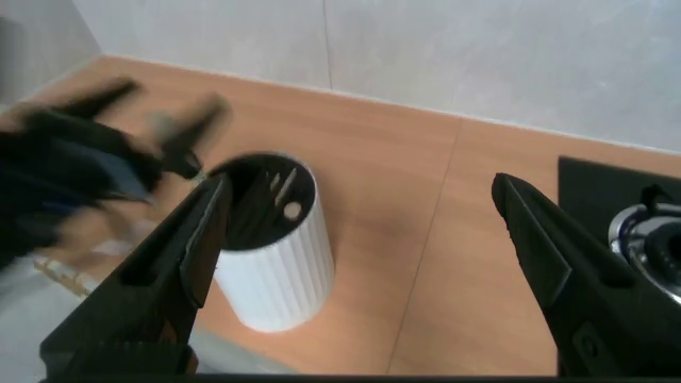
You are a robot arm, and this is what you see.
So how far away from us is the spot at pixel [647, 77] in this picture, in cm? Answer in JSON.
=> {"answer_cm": 57.5}
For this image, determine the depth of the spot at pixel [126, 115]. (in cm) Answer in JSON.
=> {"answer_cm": 93.3}
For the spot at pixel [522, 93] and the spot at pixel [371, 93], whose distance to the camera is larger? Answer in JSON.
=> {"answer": "spot at pixel [371, 93]"}
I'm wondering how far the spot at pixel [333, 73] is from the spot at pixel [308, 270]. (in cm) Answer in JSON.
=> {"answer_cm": 54.3}
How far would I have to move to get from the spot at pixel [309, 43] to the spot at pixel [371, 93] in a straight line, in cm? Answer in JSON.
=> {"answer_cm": 18.1}
